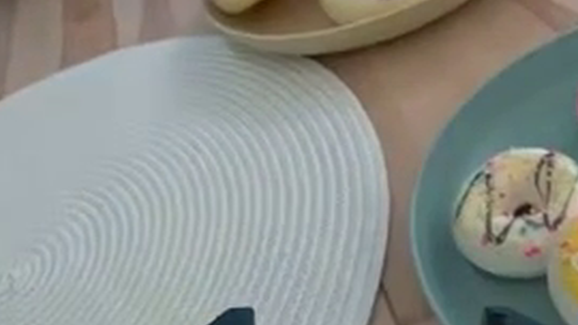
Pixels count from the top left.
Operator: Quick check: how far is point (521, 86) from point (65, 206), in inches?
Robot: 8.8 in
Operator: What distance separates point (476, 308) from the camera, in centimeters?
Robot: 21.2 cm
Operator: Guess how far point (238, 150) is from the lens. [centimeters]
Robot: 32.9 cm
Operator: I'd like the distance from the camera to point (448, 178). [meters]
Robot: 0.256 m
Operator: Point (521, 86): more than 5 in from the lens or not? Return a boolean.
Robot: True
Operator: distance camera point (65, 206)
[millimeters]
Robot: 352 mm
